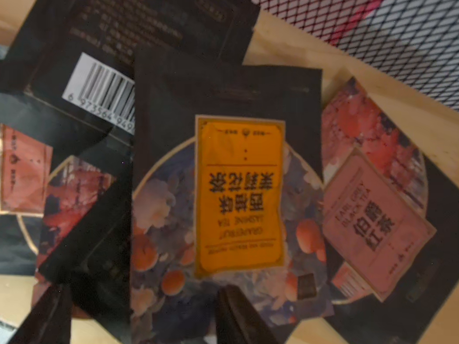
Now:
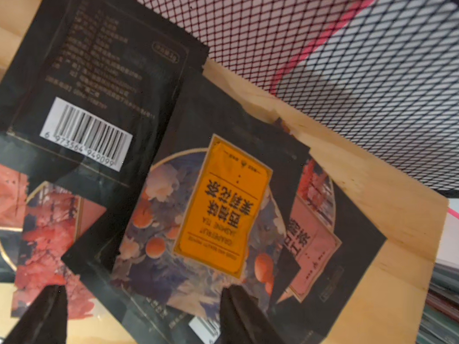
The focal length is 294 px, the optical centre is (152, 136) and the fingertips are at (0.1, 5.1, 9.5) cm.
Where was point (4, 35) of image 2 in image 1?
out of view
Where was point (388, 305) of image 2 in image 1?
out of view
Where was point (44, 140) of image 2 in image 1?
[67, 103]
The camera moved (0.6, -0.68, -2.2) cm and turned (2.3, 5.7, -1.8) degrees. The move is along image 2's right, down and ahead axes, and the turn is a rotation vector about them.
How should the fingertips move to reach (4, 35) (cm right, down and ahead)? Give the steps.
Match in image 1: out of view, so can't triangulate
Depth: about 13.8 cm
Right of the camera: about -7.0 cm
Down from the camera: about -4.4 cm
Offset = (right, down, depth) - fingertips = (-7.0, -4.4, 13.8) - (0.1, 5.1, 9.5) = (-7.1, -9.5, 4.3) cm
Between the fingers? no
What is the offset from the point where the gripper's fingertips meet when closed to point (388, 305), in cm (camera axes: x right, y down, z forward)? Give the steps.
Match in image 1: out of view, so can't triangulate
Depth: about 16.6 cm
Right of the camera: about 13.4 cm
Down from the camera: about 9.0 cm
Offset = (right, down, depth) - fingertips = (13.4, 9.0, 16.6) - (0.1, 5.1, 9.5) = (13.3, 3.9, 7.1) cm
Between the fingers? no
